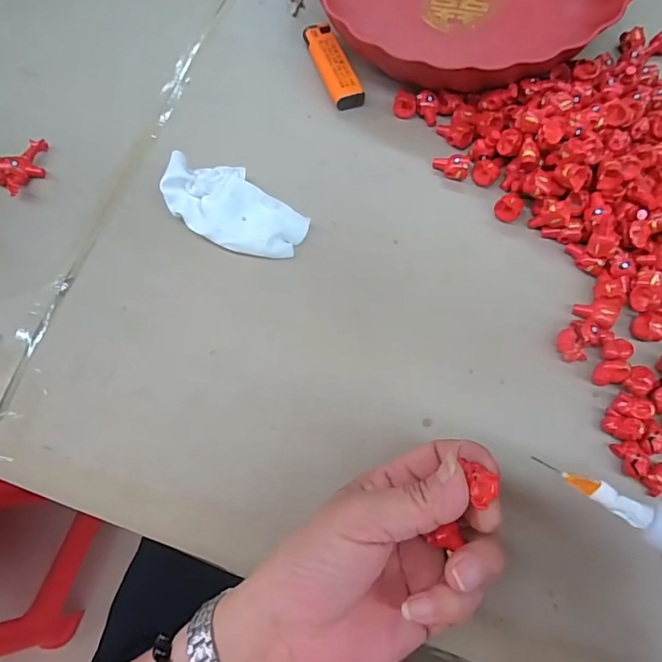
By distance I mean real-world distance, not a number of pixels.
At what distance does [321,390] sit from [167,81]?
0.920 feet

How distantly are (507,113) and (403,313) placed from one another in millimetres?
168

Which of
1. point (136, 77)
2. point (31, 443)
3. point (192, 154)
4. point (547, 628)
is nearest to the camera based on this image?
point (547, 628)

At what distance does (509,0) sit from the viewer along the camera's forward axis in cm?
38.7

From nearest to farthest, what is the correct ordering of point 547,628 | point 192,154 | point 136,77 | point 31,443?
point 547,628 < point 31,443 < point 192,154 < point 136,77

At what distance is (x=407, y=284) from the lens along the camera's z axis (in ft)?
1.02

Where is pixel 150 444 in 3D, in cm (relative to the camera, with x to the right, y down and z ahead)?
(-11.1, 7.0, 28.7)

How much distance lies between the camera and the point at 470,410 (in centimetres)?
28.6

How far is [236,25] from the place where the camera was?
0.39 metres

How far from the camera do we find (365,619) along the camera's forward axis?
20.7cm

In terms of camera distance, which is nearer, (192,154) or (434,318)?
(434,318)

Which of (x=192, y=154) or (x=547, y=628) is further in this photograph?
(x=192, y=154)

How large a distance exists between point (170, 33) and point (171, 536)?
1.278 feet

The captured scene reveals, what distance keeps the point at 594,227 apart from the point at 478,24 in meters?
0.21

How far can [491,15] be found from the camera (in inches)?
15.17

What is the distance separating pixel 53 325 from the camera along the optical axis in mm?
310

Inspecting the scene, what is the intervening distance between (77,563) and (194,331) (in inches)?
30.08

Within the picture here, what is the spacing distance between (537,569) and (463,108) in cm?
31.3

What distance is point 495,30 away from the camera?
38.1 centimetres

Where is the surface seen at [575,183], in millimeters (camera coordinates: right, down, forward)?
(158, -96, 302)

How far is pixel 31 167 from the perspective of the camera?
346 mm

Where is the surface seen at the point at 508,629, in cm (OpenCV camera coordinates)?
(9.7, 16.4, 25.7)

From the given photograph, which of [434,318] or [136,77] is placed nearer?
[434,318]
